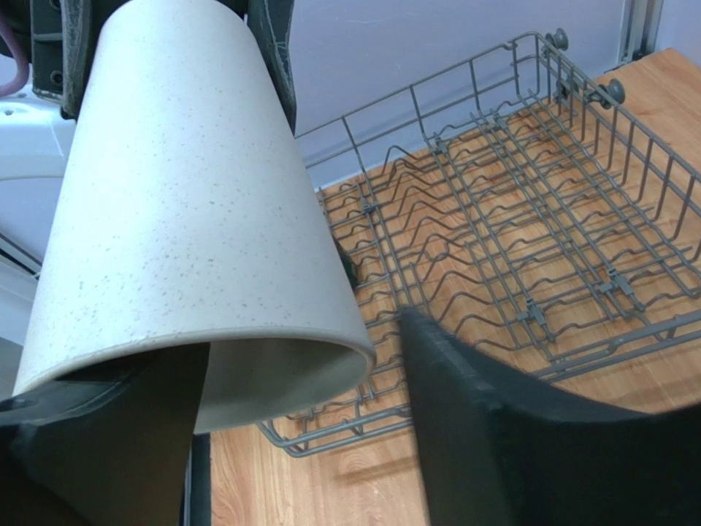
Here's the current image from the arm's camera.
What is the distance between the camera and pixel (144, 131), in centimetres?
roughly 11.6 centimetres

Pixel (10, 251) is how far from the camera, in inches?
roughly 29.4 inches

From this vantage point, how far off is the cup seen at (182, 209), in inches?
roughly 4.0 inches

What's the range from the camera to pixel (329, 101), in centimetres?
roughly 68.0 centimetres

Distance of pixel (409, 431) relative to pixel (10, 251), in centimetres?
roughly 71.7 centimetres

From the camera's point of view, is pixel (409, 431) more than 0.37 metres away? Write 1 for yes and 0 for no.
1

